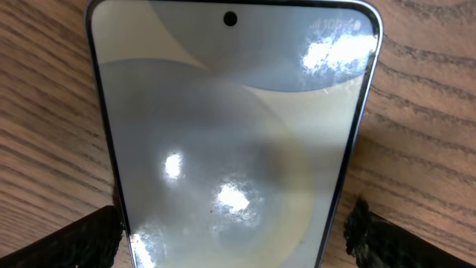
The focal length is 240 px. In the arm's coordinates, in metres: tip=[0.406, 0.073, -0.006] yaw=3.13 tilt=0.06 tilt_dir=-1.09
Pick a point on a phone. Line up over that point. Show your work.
Phone: pixel (233, 78)
Going straight down, the gripper lands at: (236, 219)
Offset right in the picture ~ -0.002 m
Offset up in the picture ~ 0.056 m
Picture right, in the arm's axes = (cos(yaw), sin(yaw)) = (cos(3.13), sin(3.13)) = (-1.000, 0.012)
Picture up, in the arm's axes = (-sin(yaw), cos(yaw)) = (-0.012, -1.000)
Move = offset right * picture right + offset up * picture up = -0.002 * (-1.000, 0.012) + 0.056 * (-0.012, -1.000) = (0.001, -0.056) m
New position = tip + move = (0.406, 0.073) + (0.001, -0.056) = (0.407, 0.017) m
Distance to move = sqrt(0.001**2 + (-0.056)**2) = 0.056 m
Lined up before the move (within 0.02 m)? 0.056 >= 0.02, so no
